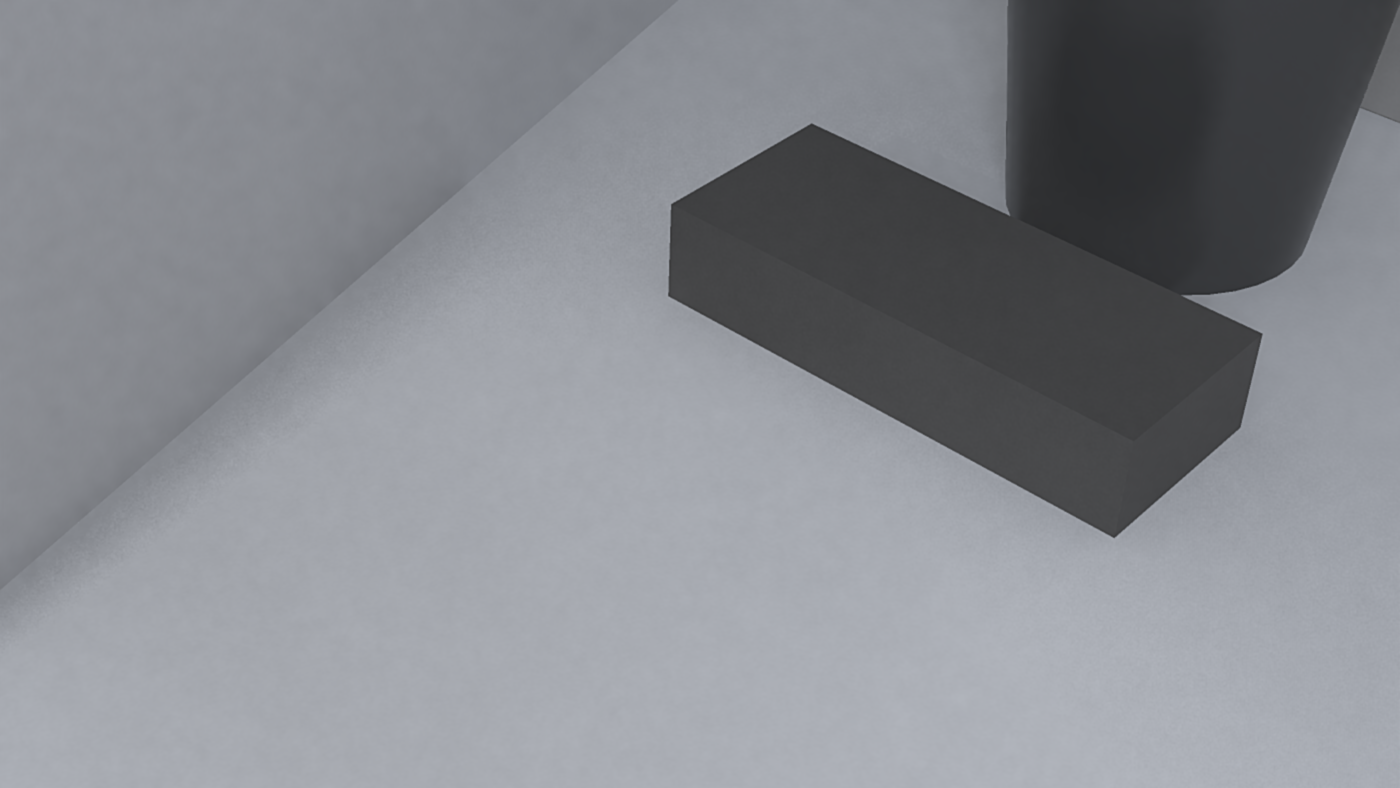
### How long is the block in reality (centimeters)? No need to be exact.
10 centimetres

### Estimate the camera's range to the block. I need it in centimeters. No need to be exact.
35 centimetres

